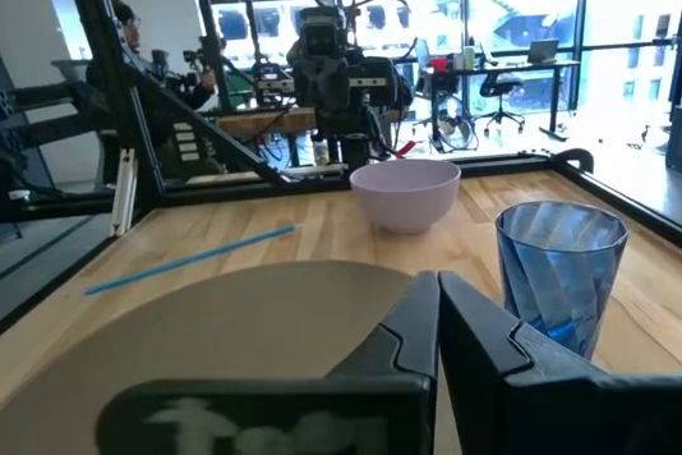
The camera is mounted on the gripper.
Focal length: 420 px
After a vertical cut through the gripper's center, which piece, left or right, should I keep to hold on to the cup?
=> right
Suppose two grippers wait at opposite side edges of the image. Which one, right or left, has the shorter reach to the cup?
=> right
